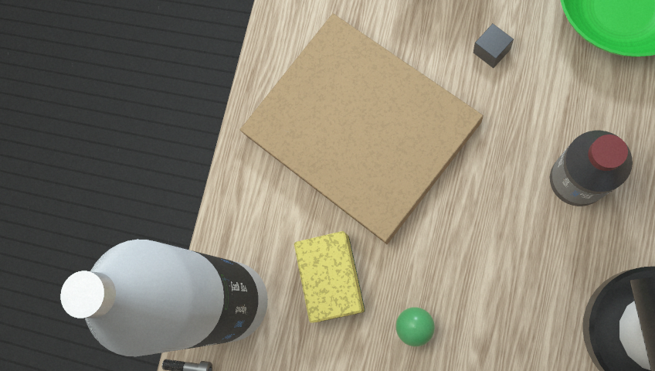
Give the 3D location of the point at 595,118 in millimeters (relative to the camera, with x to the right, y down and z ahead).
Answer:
(287, -72, 690)

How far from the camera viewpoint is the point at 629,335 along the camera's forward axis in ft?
1.916

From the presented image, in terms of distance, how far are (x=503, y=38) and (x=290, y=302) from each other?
36.8 centimetres

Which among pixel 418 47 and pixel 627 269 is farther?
pixel 418 47

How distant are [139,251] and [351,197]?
26.9 centimetres

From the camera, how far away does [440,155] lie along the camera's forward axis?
26.73 inches

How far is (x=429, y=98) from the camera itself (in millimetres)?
693

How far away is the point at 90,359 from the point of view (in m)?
1.392

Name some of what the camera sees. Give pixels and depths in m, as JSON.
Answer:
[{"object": "bottle", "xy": [164, 299], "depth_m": 0.463}, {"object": "sponge", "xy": [329, 277], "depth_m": 0.664}, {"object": "cube", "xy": [493, 45], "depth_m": 0.693}, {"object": "bolt", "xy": [186, 365], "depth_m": 0.694}]

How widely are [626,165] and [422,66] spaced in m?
0.250

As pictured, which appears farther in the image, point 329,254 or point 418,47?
point 418,47

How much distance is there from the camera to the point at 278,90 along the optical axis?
28.41 inches

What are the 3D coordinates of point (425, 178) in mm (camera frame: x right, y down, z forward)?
(104, -8, 677)

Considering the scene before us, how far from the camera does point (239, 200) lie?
0.735 metres

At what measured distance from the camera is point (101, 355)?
4.559 feet

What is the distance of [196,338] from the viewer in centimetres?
53.2

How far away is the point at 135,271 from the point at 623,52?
0.534 metres
